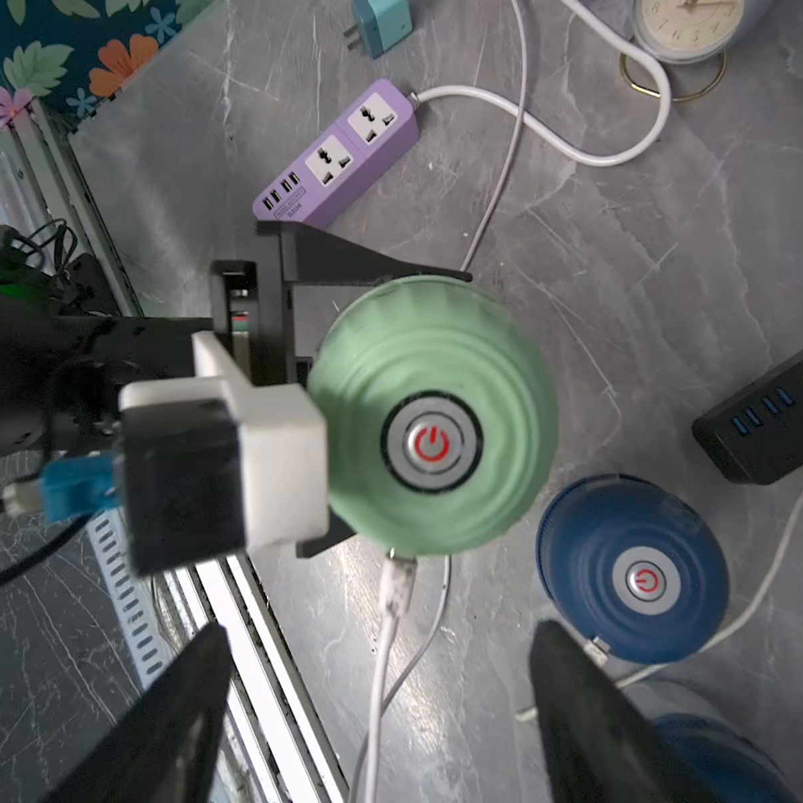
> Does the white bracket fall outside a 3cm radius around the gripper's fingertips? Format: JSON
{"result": true}
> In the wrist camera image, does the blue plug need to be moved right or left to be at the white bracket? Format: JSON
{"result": "right"}
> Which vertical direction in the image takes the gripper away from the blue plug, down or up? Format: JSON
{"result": "down"}
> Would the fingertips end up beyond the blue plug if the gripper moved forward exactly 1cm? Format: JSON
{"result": false}
